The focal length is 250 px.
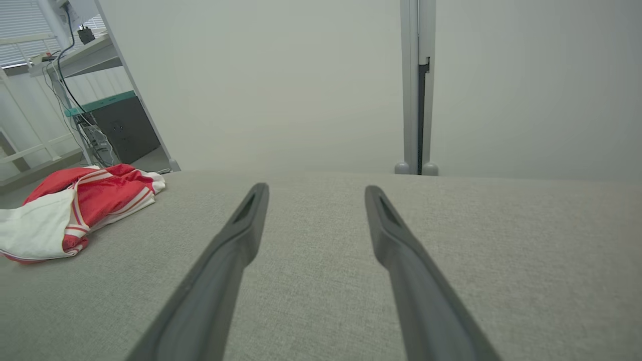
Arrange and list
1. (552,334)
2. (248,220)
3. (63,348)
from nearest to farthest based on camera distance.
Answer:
(248,220)
(552,334)
(63,348)

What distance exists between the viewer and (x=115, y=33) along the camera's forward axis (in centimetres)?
82.6

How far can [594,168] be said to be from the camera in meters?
0.497

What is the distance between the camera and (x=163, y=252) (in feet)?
1.006

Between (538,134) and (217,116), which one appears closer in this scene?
(538,134)

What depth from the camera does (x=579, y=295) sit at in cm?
17.5

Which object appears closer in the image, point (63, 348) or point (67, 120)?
point (63, 348)

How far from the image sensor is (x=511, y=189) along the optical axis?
31.1 cm

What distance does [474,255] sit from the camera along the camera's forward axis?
22.4 centimetres

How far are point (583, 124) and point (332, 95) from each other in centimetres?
54.7

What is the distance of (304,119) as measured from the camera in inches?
28.24

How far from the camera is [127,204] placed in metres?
0.406

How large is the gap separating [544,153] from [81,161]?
11.026 feet

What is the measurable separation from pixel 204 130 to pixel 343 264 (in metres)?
0.844

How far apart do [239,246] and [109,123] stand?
2265mm

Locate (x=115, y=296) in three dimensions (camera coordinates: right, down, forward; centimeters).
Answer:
(-22.5, 13.1, 25.8)

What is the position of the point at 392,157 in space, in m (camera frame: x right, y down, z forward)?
(0.199, -0.056, 0.672)

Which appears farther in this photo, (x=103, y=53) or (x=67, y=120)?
(x=67, y=120)

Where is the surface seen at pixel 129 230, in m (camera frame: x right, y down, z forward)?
(-0.297, 0.083, 0.371)

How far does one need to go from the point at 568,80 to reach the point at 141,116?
245.5 cm

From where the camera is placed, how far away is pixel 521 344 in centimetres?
15.6

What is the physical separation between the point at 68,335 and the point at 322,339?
0.856 feet

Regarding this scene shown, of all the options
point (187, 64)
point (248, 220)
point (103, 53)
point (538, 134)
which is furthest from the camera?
point (103, 53)
